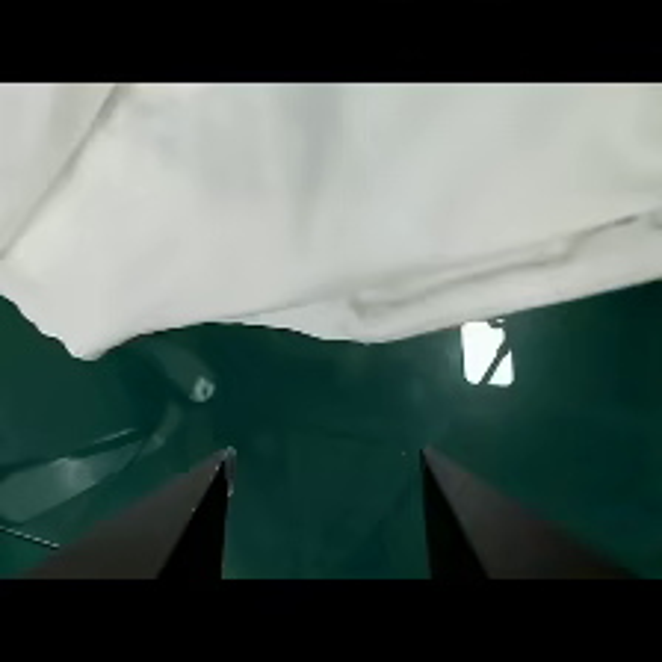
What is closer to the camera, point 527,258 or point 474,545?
point 474,545

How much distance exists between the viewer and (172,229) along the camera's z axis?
0.937ft

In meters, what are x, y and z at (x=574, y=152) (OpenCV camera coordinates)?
(0.083, -0.062, 0.196)

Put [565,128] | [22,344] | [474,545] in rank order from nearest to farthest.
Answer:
[474,545] → [565,128] → [22,344]

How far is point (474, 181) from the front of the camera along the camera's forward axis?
0.211 meters

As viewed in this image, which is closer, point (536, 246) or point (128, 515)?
point (128, 515)

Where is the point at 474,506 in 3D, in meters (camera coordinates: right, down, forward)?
(0.035, 0.026, 0.128)

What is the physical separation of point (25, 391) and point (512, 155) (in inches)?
12.39

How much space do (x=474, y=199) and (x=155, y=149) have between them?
136 mm

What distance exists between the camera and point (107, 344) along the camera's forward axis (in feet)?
1.119

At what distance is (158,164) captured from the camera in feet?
0.918

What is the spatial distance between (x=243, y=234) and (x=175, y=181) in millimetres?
40

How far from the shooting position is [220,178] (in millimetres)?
263

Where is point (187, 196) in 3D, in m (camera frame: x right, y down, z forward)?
(-0.041, -0.070, 0.276)

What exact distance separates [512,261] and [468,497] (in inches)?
4.21

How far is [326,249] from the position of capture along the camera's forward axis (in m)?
0.244

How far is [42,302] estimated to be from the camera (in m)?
0.358

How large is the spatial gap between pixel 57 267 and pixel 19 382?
0.337 ft

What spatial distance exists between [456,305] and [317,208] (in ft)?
0.198

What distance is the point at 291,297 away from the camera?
259 millimetres

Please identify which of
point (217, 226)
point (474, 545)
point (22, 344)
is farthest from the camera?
point (22, 344)

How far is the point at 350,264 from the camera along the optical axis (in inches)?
9.43

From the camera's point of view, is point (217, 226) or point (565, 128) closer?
point (565, 128)
